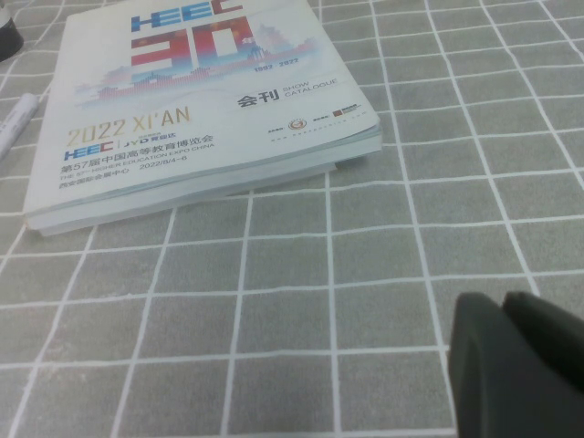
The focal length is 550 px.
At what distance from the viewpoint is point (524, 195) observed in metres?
0.29

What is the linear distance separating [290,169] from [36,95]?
245 mm

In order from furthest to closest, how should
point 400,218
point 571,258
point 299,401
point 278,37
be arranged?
point 278,37, point 400,218, point 571,258, point 299,401

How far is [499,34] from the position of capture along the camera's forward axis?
41.3cm

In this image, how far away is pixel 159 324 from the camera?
0.875 feet

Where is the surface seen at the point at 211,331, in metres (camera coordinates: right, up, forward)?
(-0.034, -0.050, 0.258)

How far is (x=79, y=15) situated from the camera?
494 millimetres

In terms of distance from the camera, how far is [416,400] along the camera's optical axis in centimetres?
21.9

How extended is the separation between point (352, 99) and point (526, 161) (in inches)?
4.13

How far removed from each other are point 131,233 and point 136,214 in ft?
0.04

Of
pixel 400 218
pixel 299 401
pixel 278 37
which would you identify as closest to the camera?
pixel 299 401

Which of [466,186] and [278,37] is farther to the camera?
[278,37]

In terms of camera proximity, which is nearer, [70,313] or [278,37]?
[70,313]

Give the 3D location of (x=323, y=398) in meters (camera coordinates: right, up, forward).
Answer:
(0.016, -0.070, 0.225)

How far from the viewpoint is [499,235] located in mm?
273

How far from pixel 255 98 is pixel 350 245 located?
12.6 cm

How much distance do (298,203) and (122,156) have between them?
0.11 m

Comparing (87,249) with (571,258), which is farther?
(87,249)

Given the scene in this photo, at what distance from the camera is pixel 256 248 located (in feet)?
0.96

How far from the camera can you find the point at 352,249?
0.926ft

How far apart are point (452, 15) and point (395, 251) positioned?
259 millimetres

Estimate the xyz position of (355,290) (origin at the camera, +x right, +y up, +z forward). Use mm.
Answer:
(34, -31, 263)

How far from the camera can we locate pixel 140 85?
0.39m
